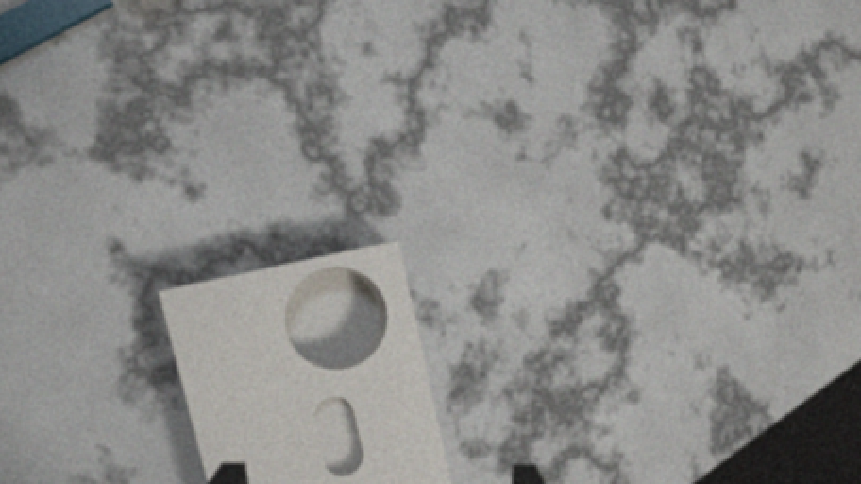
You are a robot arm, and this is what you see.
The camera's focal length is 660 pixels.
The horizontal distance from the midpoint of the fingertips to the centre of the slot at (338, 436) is 1.1 inches.
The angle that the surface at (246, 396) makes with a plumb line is 90 degrees.
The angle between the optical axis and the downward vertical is 18 degrees.
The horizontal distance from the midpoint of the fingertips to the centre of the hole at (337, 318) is 1.4 inches.
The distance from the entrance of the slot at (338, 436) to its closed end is 0.2 inches.
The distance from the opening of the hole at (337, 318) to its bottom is 0.7 inches.
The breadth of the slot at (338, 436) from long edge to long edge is 0.8 inches.
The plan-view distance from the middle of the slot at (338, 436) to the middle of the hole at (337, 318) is 2.2 inches.
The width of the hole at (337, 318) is 1.9 inches.
